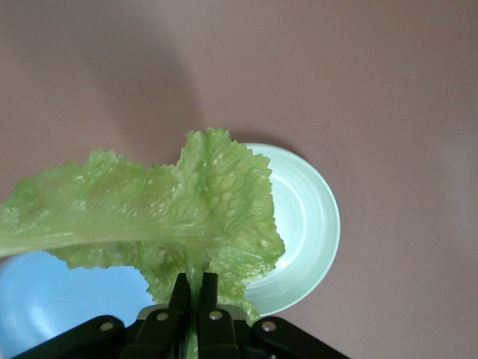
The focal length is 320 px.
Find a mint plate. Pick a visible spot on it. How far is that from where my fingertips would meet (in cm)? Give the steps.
Where the fingertips would meet: pixel (196, 304), depth ≈ 16.4 cm
Mint plate: pixel (306, 222), depth ≈ 35.2 cm
Ahead = object depth - fingertip depth = 35.2 - 16.4 = 18.8 cm
Right of the fingertips ≈ 10.9 cm
Down from the fingertips ≈ -1.9 cm
Straight-line distance = √(ahead² + right² + down²) = √(18.8² + 10.9² + (-1.9)²) = 21.8 cm
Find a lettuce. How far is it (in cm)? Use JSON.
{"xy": [156, 214], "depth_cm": 13.8}
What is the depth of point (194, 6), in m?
0.305
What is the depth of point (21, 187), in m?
0.143
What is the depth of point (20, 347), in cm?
37.2
